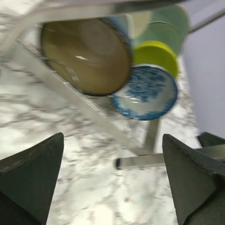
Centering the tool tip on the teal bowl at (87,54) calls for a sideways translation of four centimetres left.
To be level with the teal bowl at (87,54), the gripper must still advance fourteen centimetres.
